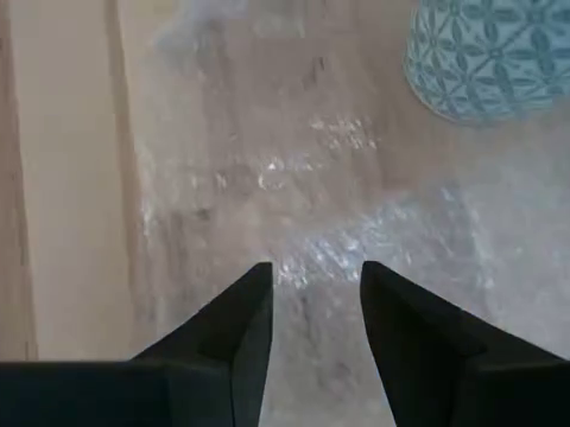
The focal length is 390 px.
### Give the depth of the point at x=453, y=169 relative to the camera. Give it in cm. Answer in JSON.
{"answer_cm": 16.5}

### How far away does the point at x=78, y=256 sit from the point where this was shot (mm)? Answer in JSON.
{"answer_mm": 147}

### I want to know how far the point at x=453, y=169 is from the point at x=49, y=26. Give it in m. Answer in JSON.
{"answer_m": 0.182}

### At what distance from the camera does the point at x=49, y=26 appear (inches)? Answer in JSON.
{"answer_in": 6.3}

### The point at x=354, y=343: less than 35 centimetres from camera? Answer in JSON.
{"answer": true}

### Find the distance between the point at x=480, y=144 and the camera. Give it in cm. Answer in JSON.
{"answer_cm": 16.8}

